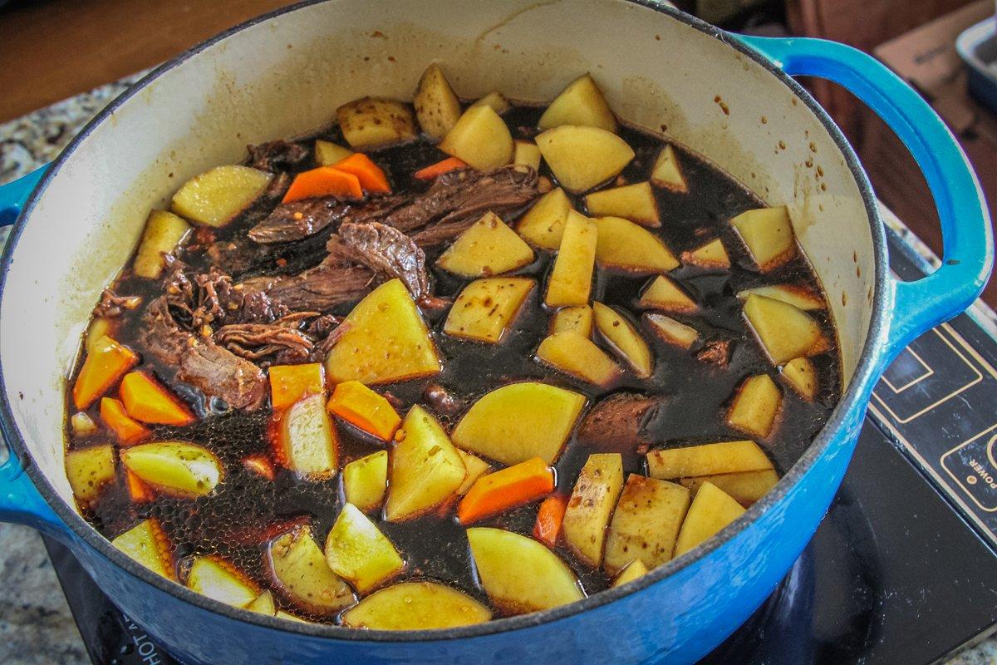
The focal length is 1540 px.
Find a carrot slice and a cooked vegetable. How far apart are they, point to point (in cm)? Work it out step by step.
Carrot slice: at (505, 490), depth ≈ 54.9 cm
Cooked vegetable: at (415, 609), depth ≈ 52.4 cm
Difference in the image plane ≈ 4.9 cm
Depth difference = 54.9 − 52.4 = 2.5 cm
Total distance = √(difference in the image plane² + depth difference²) = √(4.9² + 2.5²) = 5.5 cm
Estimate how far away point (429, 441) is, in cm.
56.2
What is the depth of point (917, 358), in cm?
62.4
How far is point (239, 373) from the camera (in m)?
0.59
